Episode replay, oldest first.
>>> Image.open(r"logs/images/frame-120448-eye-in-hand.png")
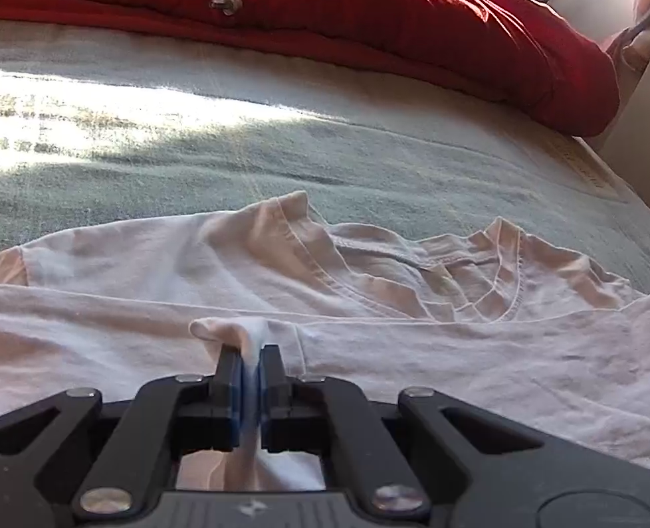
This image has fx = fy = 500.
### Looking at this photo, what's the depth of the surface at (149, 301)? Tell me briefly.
The depth of the surface at (149, 301) is 7.5 in.

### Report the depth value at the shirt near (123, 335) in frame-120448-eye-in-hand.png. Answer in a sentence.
The estimated depth of the shirt near (123, 335) in frame-120448-eye-in-hand.png from the camera is 6.8 in.

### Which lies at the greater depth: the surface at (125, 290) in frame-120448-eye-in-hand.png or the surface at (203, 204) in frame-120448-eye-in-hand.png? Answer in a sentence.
From the camera's viewpoint, the farther of the surface at (125, 290) in frame-120448-eye-in-hand.png and the surface at (203, 204) in frame-120448-eye-in-hand.png is the surface at (203, 204) in frame-120448-eye-in-hand.png.

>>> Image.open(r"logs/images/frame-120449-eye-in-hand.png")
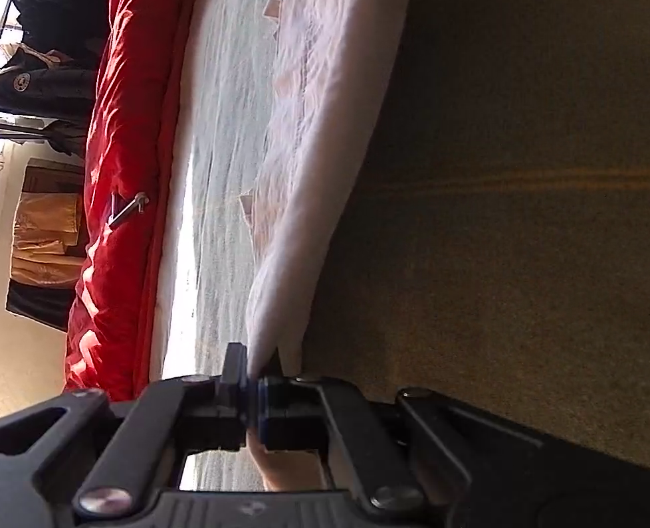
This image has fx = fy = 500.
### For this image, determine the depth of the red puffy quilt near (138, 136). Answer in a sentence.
The red puffy quilt near (138, 136) appears at a camera distance of 32.6 in.

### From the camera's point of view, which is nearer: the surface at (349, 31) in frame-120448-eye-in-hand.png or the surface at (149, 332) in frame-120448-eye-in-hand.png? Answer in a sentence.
Of the surface at (349, 31) in frame-120448-eye-in-hand.png and the surface at (149, 332) in frame-120448-eye-in-hand.png, the lower depth value goes to the surface at (149, 332) in frame-120448-eye-in-hand.png.

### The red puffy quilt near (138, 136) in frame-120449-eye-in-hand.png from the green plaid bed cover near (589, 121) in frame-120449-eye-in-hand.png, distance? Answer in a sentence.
The real-world distance between the red puffy quilt near (138, 136) in frame-120449-eye-in-hand.png and the green plaid bed cover near (589, 121) in frame-120449-eye-in-hand.png is approximately 32.2 in.

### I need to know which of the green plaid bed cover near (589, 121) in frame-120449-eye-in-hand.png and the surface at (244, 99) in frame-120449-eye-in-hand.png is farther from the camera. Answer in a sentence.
Between the surface at (244, 99) in frame-120449-eye-in-hand.png and the green plaid bed cover near (589, 121) in frame-120449-eye-in-hand.png, the one that lies farther from the camera is the surface at (244, 99) in frame-120449-eye-in-hand.png.

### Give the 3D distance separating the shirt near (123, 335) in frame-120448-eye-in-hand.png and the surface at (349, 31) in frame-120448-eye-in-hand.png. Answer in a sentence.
The vector from the shirt near (123, 335) in frame-120448-eye-in-hand.png to the surface at (349, 31) in frame-120448-eye-in-hand.png has a length of 19.5 in.

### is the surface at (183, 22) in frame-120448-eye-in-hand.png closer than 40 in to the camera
yep

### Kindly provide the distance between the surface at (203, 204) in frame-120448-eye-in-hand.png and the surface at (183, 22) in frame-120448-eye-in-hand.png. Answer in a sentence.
Going straight from the surface at (203, 204) in frame-120448-eye-in-hand.png to the surface at (183, 22) in frame-120448-eye-in-hand.png covers 12.0 in.

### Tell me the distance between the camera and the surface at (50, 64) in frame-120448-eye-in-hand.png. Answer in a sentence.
Seen from the camera, the surface at (50, 64) in frame-120448-eye-in-hand.png lies at a depth of 13.0 in.

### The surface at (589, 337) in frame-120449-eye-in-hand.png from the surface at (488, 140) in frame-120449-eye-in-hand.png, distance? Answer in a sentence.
A straight line from the surface at (589, 337) in frame-120449-eye-in-hand.png to the surface at (488, 140) in frame-120449-eye-in-hand.png would be 3.5 in long.

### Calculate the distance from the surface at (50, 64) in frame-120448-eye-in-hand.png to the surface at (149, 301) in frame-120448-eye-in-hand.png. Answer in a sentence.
The Euclidean distance from the surface at (50, 64) in frame-120448-eye-in-hand.png to the surface at (149, 301) in frame-120448-eye-in-hand.png measures 10.5 in.

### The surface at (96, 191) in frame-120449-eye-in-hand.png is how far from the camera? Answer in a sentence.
As far as I can tell, the surface at (96, 191) in frame-120449-eye-in-hand.png is 37.9 in from the camera.

